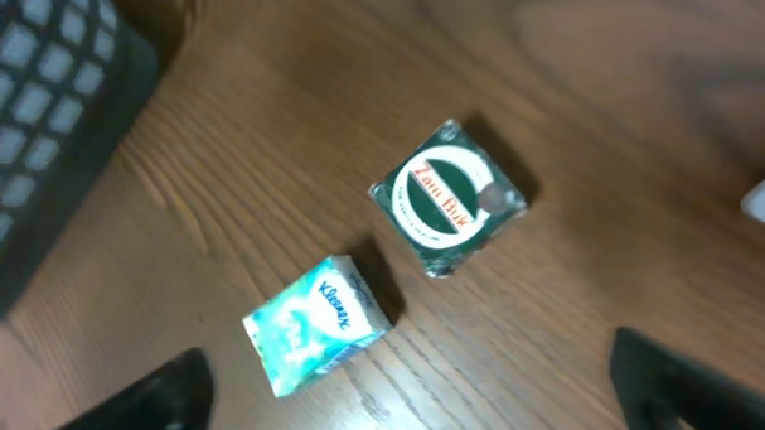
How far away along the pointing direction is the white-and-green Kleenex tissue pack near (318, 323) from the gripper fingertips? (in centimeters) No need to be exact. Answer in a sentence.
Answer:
In the pointing direction, the distance still to close between the jaws and the white-and-green Kleenex tissue pack near (318, 323) is 11 centimeters.
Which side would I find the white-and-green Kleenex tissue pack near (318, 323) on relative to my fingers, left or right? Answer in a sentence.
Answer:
The lateral correction needed for the white-and-green Kleenex tissue pack near (318, 323) is to the left.
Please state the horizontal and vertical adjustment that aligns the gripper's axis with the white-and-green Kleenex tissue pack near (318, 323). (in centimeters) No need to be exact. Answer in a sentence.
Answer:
In the end effector's frame, pointing the fingers straight at the white-and-green Kleenex tissue pack near (318, 323) calls for a shift of 5 centimeters to the left and 7 centimeters down.
